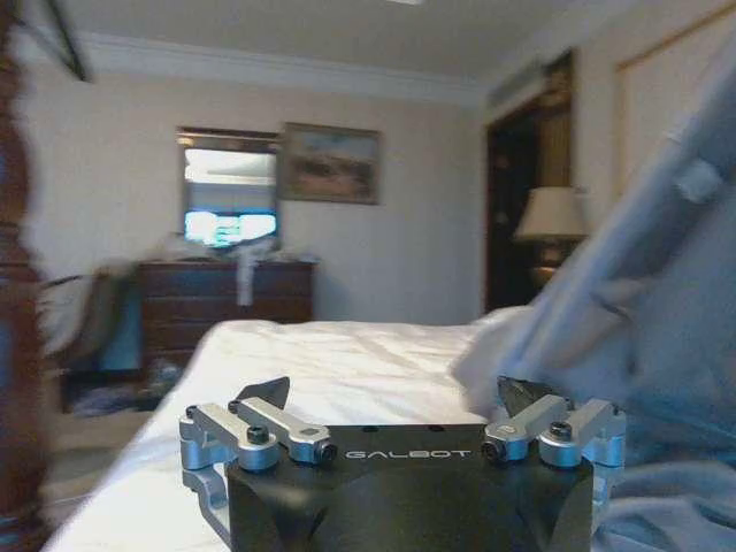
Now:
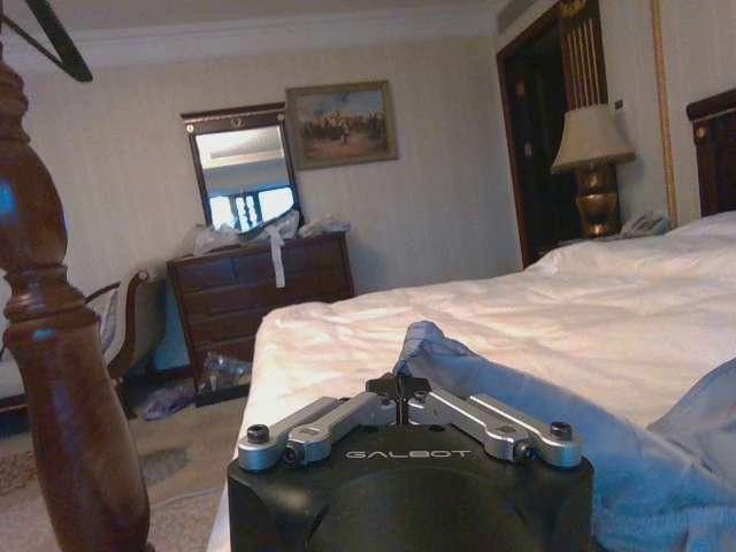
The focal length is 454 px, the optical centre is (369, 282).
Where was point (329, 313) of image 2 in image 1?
[277, 331]
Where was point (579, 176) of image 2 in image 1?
[537, 248]
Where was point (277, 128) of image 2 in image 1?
[270, 156]
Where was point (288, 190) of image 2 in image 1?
[271, 216]
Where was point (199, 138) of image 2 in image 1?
[189, 152]
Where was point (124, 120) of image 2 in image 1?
[123, 122]
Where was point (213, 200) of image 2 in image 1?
[194, 213]
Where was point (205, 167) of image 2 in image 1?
[191, 180]
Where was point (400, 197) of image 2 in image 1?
[375, 240]
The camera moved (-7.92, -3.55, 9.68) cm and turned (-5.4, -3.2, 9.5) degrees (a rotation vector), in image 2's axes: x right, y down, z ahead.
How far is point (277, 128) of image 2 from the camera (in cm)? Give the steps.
In image 1: (270, 156)
Lens distortion: small
With the camera's turn undone = (270, 156) rotated by (5.4, 3.2, -9.5) degrees = (270, 127)
Parallax in x = 270 - 277 = -7 px, too small to triangulate
Depth by eye: about 337.1 cm
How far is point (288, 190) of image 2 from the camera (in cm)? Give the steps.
In image 1: (271, 216)
Lens distortion: small
With the camera's turn undone = (271, 216) rotated by (5.4, 3.2, -9.5) degrees = (283, 188)
Parallax in x = 283 - 288 = -5 px, too small to triangulate
Depth by eye: about 342.5 cm
